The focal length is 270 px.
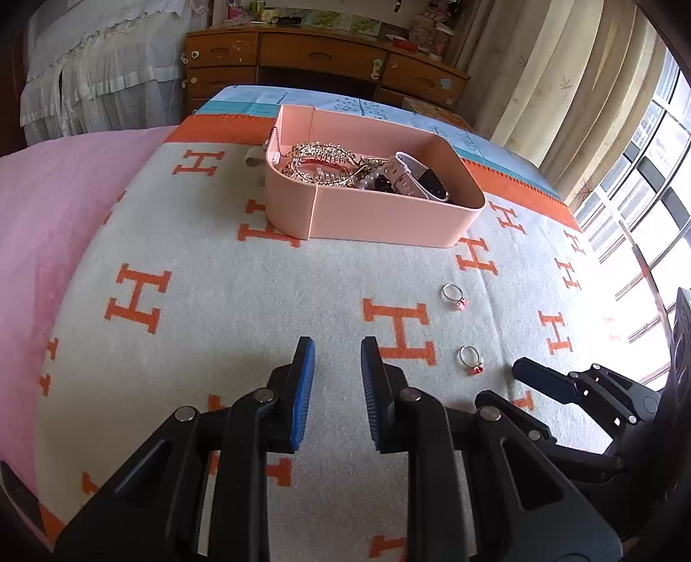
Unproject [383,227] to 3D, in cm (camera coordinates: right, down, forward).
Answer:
(3.2, -3.2, 18.9)

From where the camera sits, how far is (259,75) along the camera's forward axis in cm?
84.2

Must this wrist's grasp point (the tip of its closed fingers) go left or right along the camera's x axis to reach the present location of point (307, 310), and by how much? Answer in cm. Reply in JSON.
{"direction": "left", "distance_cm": 1.9}

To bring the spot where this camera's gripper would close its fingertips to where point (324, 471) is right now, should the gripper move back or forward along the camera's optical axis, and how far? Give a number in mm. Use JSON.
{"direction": "back", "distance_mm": 22}

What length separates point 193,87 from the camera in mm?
844

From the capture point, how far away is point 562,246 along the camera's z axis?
0.279 meters

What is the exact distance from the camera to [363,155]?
0.889 feet

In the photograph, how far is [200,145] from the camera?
9.42 inches

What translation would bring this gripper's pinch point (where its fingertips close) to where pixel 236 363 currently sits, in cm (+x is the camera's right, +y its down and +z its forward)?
(-5.6, 1.6, 0.2)

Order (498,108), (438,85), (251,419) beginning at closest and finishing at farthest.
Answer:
1. (251,419)
2. (498,108)
3. (438,85)

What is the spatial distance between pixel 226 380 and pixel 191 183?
0.174m

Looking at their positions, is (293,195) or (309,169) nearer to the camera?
(293,195)

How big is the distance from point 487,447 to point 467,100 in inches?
47.50

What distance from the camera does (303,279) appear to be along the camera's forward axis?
0.172m

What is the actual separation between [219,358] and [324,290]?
0.256ft

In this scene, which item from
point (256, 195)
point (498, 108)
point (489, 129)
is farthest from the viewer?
point (489, 129)

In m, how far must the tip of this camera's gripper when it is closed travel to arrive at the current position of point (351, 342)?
0.026

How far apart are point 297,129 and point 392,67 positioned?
0.883m

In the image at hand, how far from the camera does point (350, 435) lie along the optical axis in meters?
0.122

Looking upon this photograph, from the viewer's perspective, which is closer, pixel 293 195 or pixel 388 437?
pixel 388 437

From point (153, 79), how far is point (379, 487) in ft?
4.511

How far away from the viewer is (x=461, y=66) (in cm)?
84.5

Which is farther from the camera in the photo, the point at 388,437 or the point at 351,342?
the point at 351,342

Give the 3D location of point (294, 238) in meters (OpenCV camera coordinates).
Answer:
(-0.032, -0.024, 0.190)

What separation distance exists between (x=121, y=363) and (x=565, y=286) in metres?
0.419

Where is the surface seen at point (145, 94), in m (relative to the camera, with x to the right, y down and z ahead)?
(-0.850, -0.776, 0.732)

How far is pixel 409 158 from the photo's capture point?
238 mm
